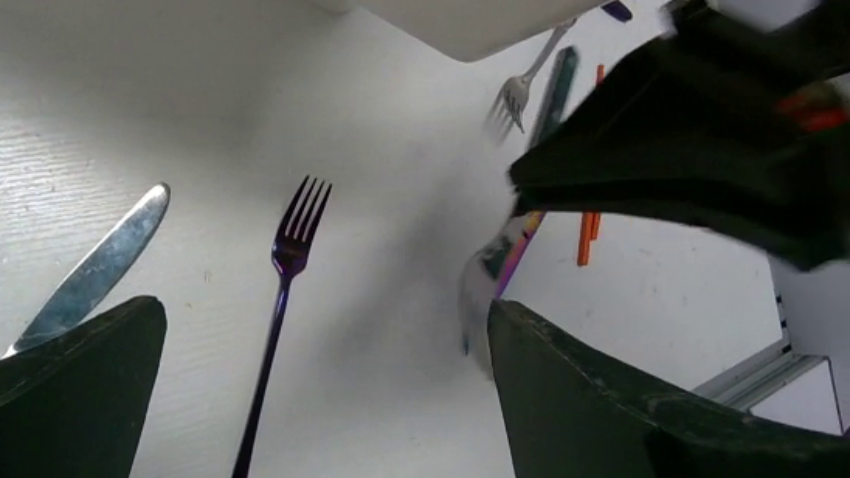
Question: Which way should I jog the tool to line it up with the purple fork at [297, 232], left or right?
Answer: The answer is left.

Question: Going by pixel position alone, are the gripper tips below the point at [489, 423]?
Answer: No.

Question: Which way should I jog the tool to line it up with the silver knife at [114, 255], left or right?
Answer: The answer is left.

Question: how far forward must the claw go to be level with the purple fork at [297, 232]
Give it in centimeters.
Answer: Roughly 15.9 centimeters ahead of the tips.

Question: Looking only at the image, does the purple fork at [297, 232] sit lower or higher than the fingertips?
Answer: In the image, the purple fork at [297, 232] appears higher than the fingertips.

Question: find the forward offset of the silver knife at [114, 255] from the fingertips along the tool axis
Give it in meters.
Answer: About 0.113 meters.

